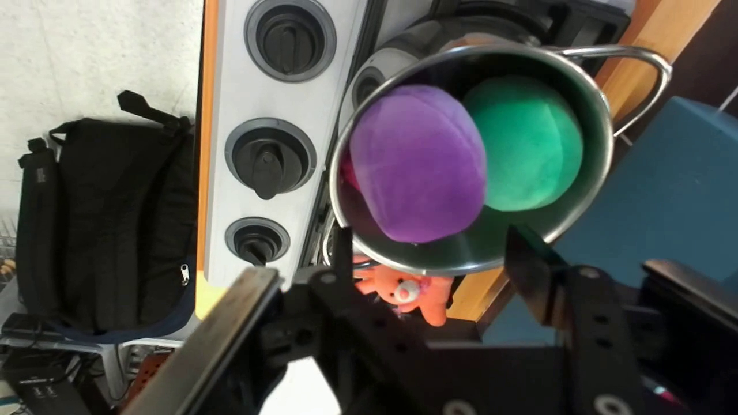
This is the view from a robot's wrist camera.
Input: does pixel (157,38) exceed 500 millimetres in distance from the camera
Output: Yes.
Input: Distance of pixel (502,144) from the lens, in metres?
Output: Estimated at 0.193 metres.
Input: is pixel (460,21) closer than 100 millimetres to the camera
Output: No.
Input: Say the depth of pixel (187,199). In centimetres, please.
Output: 83.4 centimetres.
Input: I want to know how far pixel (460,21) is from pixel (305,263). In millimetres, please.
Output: It's about 206 millimetres.
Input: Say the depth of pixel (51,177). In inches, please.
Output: The camera is 31.4 inches from pixel (51,177).
